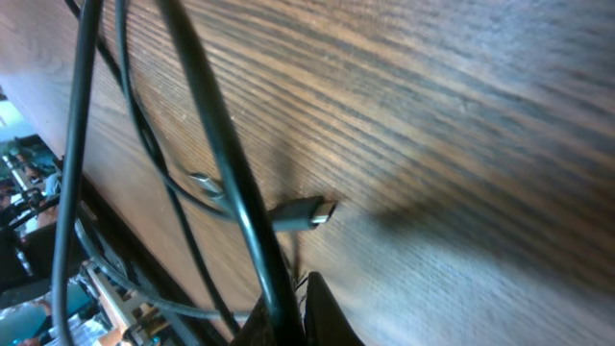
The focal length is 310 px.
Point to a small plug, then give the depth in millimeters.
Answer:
[306,213], 116 millimeters

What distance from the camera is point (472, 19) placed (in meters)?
0.061

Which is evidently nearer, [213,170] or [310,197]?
[310,197]

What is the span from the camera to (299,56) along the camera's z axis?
93mm

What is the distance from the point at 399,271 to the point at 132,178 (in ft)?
0.844

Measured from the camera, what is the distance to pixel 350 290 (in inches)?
5.00

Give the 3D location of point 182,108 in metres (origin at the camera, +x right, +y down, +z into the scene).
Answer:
(-0.062, -0.032, 0.158)

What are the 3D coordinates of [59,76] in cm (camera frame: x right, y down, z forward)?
(-24.2, -9.3, 30.4)

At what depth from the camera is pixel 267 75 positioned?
4.18 inches

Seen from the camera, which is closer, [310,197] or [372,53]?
[372,53]

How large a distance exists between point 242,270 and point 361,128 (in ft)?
0.468

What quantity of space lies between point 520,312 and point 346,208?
2.17 inches

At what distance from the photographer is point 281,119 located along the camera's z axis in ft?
0.364

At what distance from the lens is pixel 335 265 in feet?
0.414

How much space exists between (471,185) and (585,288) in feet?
0.103

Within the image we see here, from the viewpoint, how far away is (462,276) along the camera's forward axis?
8.7 cm

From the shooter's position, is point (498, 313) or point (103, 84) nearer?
point (498, 313)

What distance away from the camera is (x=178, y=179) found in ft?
0.670
